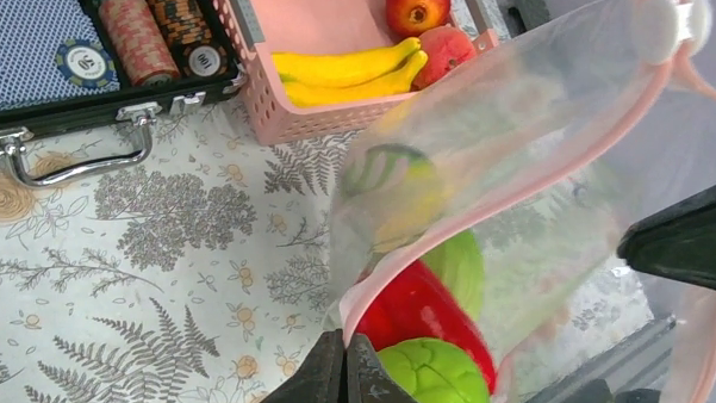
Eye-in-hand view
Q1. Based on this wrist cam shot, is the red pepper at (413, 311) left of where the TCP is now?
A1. Nope

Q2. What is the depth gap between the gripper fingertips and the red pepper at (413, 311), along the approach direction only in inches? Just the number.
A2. 1.7

